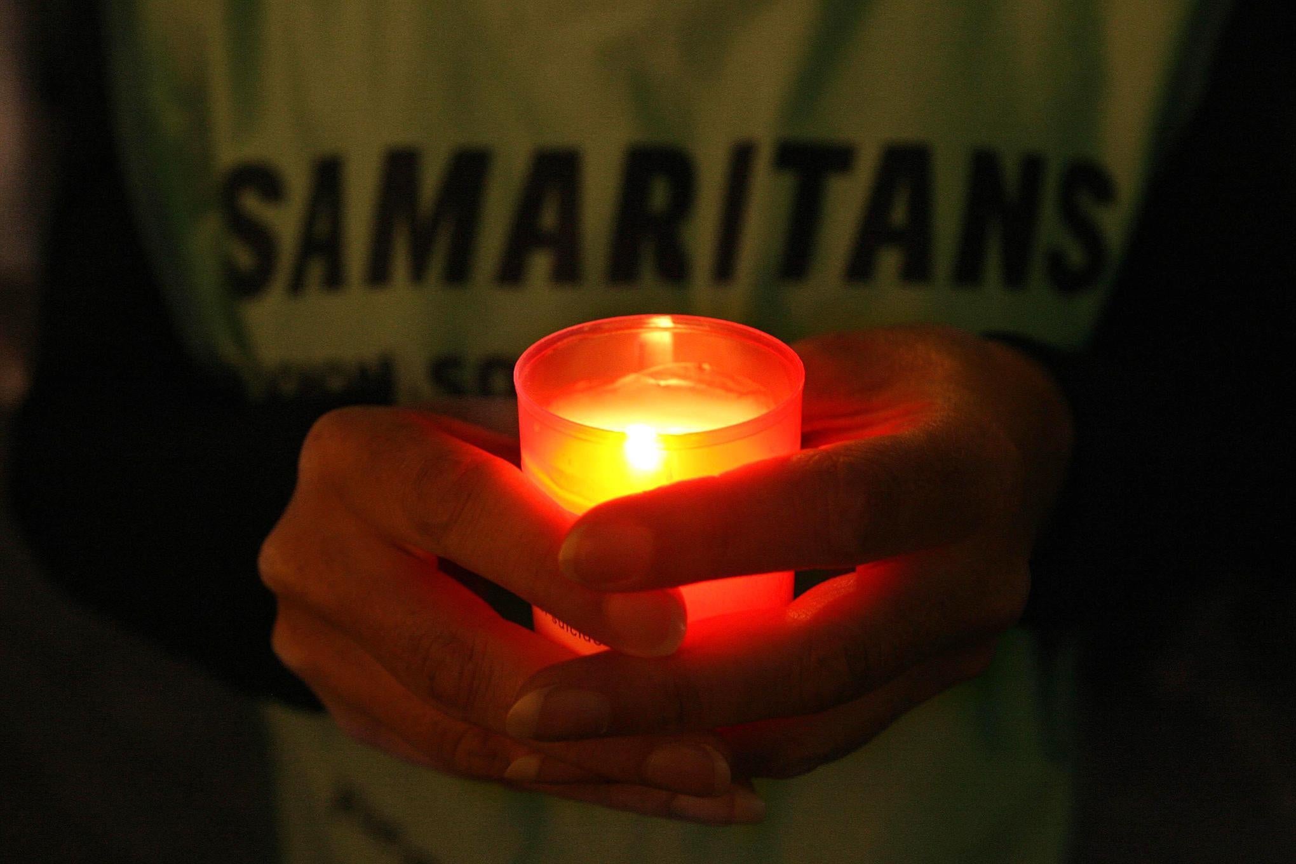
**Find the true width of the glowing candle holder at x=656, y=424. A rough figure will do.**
around 0.06 meters

